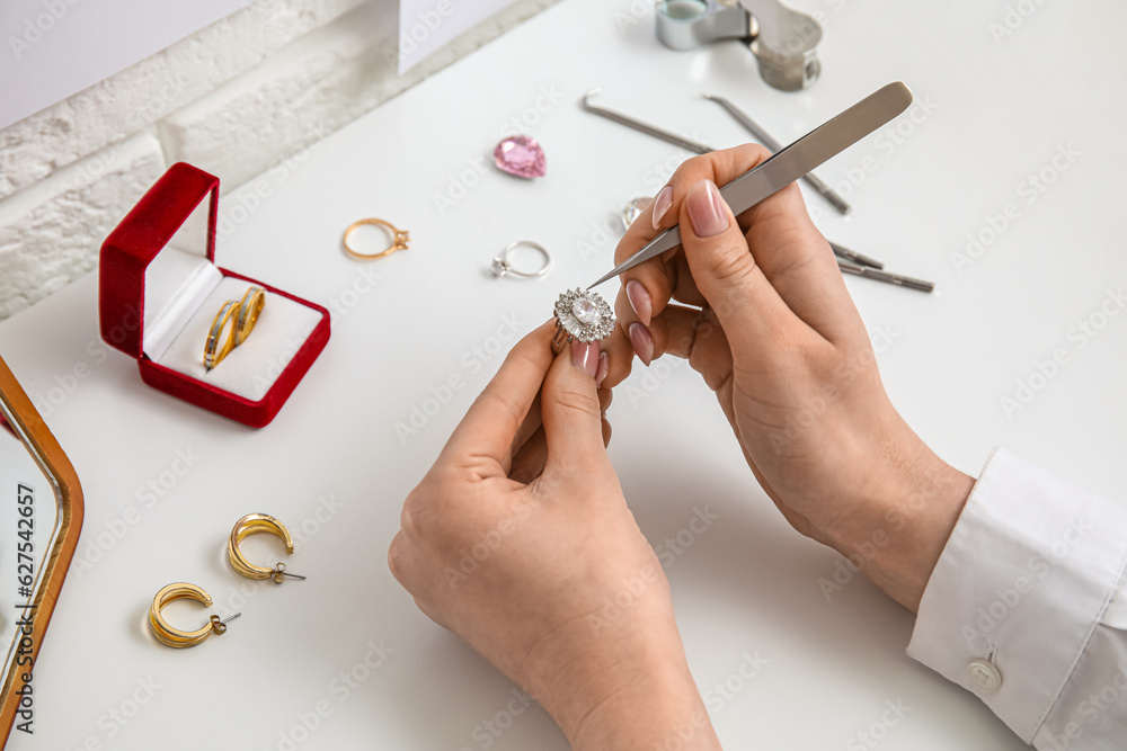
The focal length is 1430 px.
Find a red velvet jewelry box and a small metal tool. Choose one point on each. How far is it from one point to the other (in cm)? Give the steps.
Red velvet jewelry box: at (188, 302), depth ≈ 47.7 cm
Small metal tool: at (790, 163), depth ≈ 43.5 cm
Offset in the image plane ≈ 19.8 cm
Depth offset = 47.7 - 43.5 = 4.2 cm
Total distance = sqrt(offset in the image plane^2 + depth offset^2) = sqrt(19.8^2 + 4.2^2) = 20.2 cm
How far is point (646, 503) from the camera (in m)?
0.458
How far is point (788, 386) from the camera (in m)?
0.431
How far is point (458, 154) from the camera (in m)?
0.554
